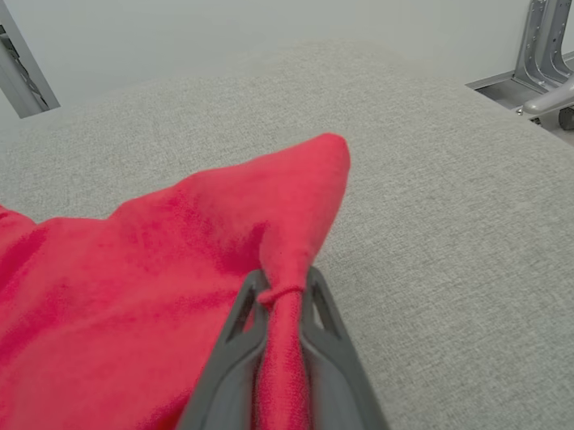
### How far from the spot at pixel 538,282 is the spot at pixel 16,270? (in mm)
Around 226 mm, point to point.

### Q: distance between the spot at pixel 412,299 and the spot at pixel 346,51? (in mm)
Close to 308 mm.

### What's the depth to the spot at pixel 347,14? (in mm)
718 mm.

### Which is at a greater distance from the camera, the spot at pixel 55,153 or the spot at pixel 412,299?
The spot at pixel 55,153 is deeper.

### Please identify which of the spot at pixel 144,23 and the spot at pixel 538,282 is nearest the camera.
the spot at pixel 538,282

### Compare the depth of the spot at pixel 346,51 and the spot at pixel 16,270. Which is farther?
The spot at pixel 346,51 is deeper.

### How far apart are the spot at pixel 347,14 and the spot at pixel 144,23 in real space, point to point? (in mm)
Best guess: 340 mm.

